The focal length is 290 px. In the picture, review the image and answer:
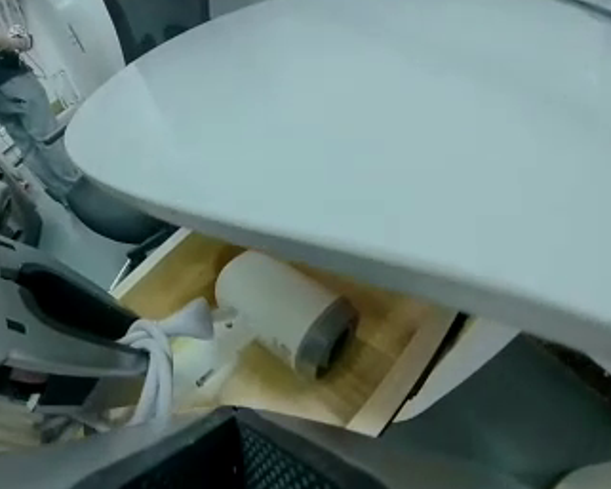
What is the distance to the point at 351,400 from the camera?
0.222m

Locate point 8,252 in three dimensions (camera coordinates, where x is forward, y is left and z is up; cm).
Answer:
(10.1, 15.1, -0.1)

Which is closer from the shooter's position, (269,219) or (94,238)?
(269,219)

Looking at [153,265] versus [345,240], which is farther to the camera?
[153,265]

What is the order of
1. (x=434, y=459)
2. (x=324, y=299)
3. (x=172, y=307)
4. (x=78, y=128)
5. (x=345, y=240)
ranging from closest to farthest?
(x=345, y=240) < (x=434, y=459) < (x=78, y=128) < (x=324, y=299) < (x=172, y=307)

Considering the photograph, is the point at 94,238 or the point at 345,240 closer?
the point at 345,240

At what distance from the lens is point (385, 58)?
105 millimetres

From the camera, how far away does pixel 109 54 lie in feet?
5.286

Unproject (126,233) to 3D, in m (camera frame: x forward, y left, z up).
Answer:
(0.590, 0.412, 0.033)

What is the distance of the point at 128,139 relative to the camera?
0.300 ft

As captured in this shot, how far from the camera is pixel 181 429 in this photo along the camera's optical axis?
0.076m

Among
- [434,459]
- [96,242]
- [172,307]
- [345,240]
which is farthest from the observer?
[96,242]

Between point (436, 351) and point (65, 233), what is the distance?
1968 millimetres

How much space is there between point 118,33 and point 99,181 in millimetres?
1099

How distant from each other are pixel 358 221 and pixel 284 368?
23.1 cm

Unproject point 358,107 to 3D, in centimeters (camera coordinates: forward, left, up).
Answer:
(7.7, -1.5, 3.7)

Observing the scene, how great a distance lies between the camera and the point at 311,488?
0.211 ft

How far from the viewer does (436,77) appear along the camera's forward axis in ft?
0.286

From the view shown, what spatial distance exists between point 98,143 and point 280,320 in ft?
0.533

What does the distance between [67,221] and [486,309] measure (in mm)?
2108

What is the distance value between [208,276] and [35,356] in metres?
0.212

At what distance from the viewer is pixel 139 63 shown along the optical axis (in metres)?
0.227

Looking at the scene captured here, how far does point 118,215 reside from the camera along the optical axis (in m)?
0.589
